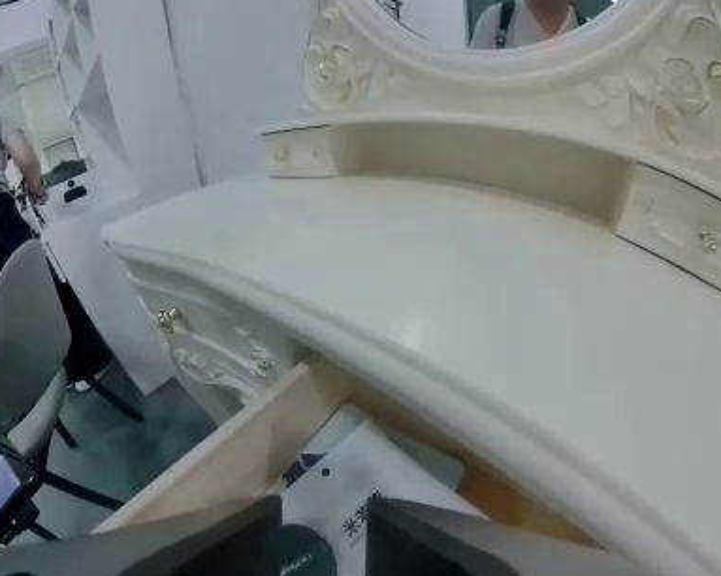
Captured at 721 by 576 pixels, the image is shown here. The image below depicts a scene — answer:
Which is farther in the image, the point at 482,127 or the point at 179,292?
the point at 482,127

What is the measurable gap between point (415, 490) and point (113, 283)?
1123mm

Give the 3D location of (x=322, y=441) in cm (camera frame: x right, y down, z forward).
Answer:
(-2.8, 12.1, 20.2)

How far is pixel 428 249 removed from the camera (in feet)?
0.642

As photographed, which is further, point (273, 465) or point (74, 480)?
point (74, 480)

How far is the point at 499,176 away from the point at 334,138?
24.4 cm

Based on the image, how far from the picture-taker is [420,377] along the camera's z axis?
0.100m

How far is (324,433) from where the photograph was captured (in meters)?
0.208

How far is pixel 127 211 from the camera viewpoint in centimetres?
80.5

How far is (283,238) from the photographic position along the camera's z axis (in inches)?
8.83

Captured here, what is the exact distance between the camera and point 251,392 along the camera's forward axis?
0.968 feet

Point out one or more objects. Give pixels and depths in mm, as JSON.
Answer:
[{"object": "white packet", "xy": [354, 462], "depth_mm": 183}]

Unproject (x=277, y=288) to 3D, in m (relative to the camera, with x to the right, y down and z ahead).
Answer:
(-0.045, 0.000, 0.152)

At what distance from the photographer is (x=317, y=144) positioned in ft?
1.450

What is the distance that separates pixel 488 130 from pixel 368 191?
0.510 feet

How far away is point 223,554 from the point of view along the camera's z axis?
4.6cm

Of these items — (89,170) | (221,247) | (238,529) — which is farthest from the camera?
(89,170)

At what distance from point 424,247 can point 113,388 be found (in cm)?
149.4
